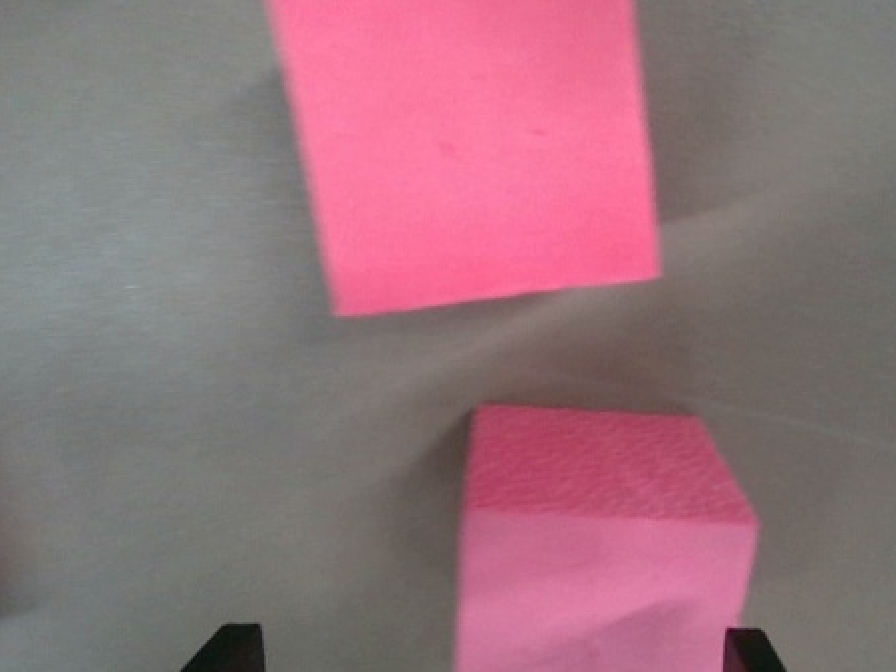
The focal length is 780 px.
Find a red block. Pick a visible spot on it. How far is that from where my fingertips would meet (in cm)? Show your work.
Where the fingertips would meet: at (493, 671), depth ~ 16.4 cm
Red block: at (596, 580), depth ~ 16.1 cm
Forward = object depth - fingertip depth = 16.1 - 16.4 = -0.3 cm
Right of the fingertips ~ 2.2 cm
Down from the fingertips ~ -2.0 cm
Distance = sqrt(forward**2 + right**2 + down**2) = sqrt((-0.3)**2 + 2.2**2 + (-2.0)**2) = 3.0 cm
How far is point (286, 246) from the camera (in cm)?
19.8
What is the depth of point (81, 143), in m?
0.189
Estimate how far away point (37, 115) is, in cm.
18.7
